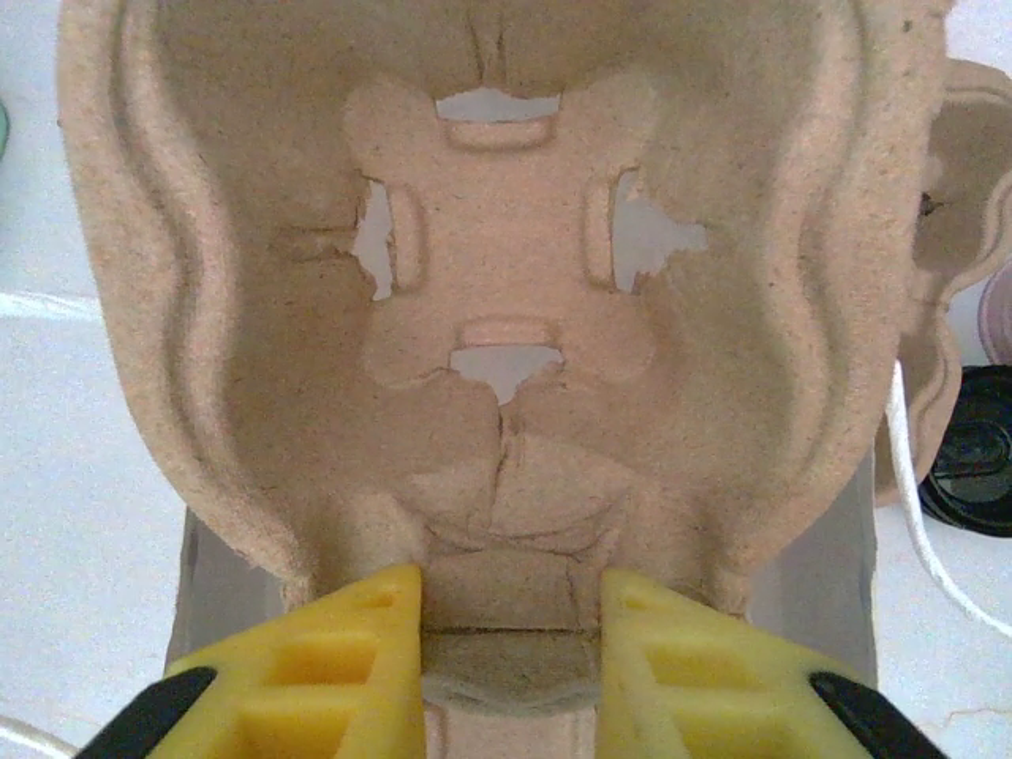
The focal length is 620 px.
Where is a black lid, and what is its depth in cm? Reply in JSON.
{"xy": [968, 486], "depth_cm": 33.8}
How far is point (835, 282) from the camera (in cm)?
7.8
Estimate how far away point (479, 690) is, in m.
0.091
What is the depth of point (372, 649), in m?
0.070
